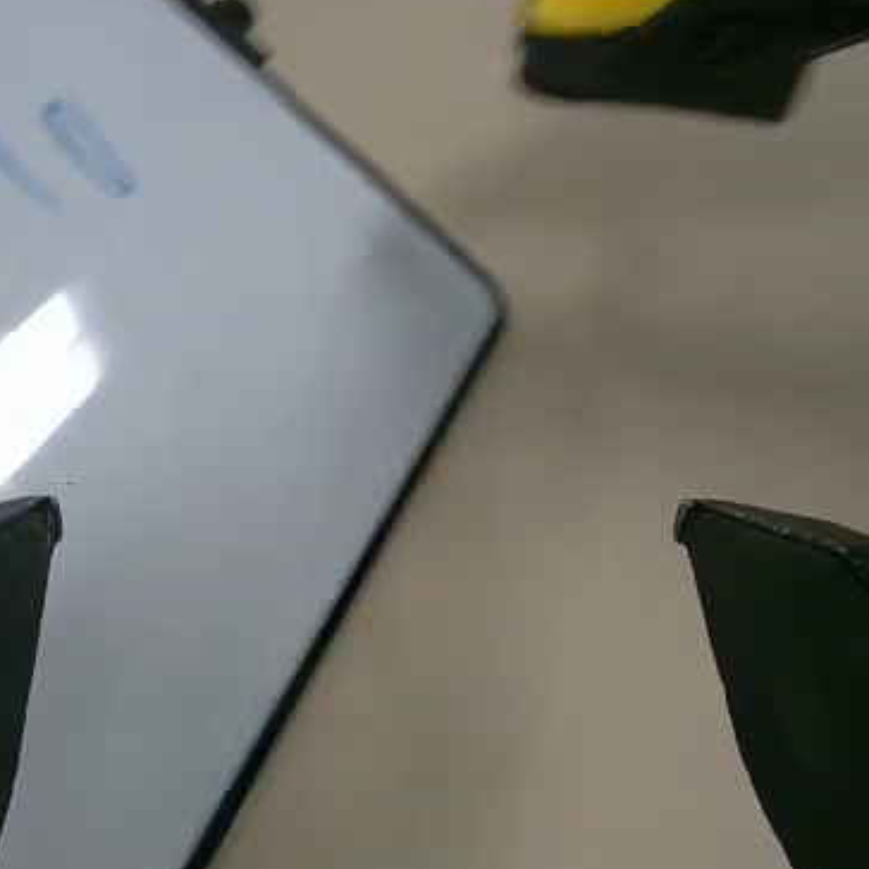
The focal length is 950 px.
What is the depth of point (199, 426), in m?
0.219
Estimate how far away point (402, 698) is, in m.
0.206
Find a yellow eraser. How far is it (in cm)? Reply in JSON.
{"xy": [569, 3], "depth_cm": 21.7}
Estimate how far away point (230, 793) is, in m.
0.188
